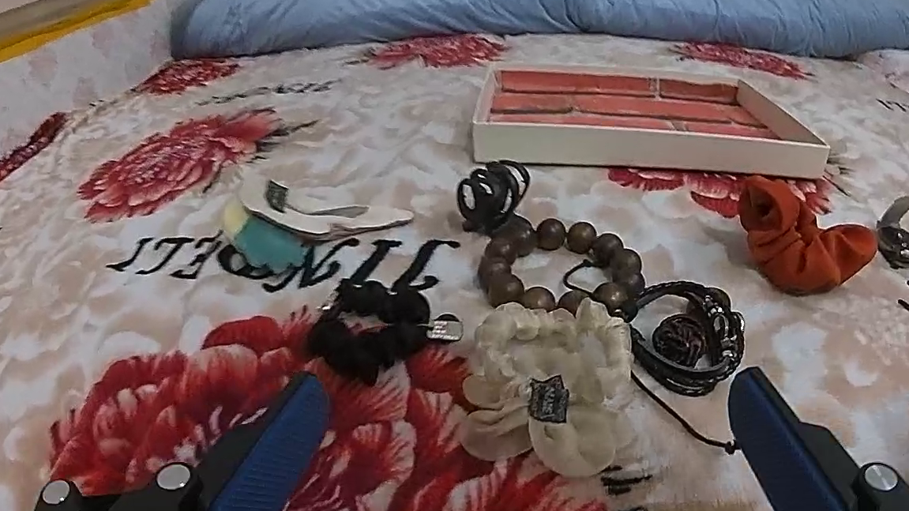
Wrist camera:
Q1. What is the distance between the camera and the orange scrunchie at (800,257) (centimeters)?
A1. 25 cm

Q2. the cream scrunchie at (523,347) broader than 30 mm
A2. yep

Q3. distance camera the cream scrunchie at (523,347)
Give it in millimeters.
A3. 201 mm

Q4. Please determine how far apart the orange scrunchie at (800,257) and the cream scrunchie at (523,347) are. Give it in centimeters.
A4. 17 cm

